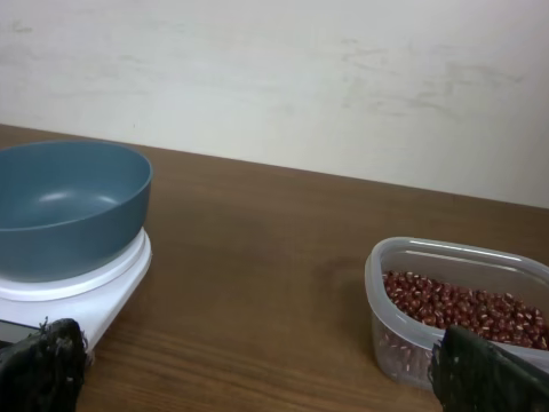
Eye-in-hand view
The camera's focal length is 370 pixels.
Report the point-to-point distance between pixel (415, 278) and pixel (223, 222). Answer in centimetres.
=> about 23.4 centimeters
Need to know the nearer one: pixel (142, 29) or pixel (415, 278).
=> pixel (415, 278)
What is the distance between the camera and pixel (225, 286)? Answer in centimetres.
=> about 36.1 centimeters
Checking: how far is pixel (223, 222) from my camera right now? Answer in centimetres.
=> about 46.2 centimeters
